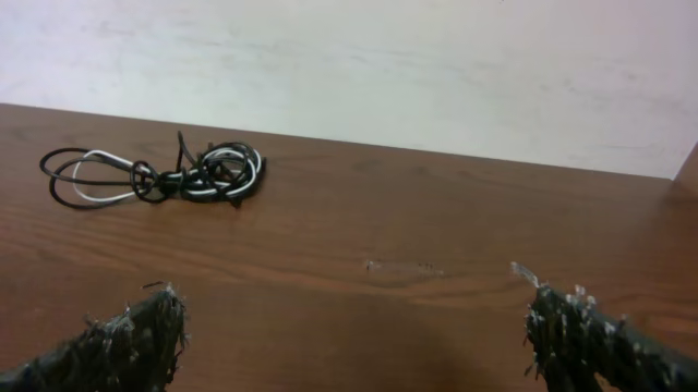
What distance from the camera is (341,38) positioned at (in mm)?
536

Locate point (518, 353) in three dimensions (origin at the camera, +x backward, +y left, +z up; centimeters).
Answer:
(-28.5, -14.0, -12.9)

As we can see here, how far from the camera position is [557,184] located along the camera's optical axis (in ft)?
1.83

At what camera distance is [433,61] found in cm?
54.5

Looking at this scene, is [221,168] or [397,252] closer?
[397,252]

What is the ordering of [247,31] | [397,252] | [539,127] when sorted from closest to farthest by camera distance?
1. [397,252]
2. [247,31]
3. [539,127]

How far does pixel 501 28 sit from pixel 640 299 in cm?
39.3

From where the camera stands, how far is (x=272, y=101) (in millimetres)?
592

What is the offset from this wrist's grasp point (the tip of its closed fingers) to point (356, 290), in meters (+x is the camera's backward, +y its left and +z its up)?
(-0.233, -0.010, -0.054)

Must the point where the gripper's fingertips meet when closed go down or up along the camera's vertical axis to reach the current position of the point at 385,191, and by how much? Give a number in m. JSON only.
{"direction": "up", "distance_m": 0.039}

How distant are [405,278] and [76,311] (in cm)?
28.0

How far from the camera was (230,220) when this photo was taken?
1.309 feet

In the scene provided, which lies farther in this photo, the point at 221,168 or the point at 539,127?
the point at 539,127

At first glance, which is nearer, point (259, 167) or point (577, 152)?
point (259, 167)

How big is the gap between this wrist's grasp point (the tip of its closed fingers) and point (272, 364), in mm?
193

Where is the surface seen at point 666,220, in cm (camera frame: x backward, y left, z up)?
(-49.4, -45.3, -3.7)

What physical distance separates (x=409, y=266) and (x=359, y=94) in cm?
32.4

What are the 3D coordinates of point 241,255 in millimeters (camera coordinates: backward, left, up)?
(-352, 103, -61)

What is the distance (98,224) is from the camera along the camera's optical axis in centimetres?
36.9

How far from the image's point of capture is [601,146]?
0.60 m

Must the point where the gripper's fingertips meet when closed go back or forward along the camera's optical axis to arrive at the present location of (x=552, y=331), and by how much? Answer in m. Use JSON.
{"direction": "back", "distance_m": 0.017}

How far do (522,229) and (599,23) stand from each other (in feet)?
1.08

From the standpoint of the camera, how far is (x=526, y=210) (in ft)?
1.57

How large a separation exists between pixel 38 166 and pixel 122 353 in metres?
0.52

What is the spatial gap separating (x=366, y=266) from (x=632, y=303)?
264 millimetres

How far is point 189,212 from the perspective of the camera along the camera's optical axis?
403 mm

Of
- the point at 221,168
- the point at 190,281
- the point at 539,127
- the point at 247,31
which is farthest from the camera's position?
the point at 539,127
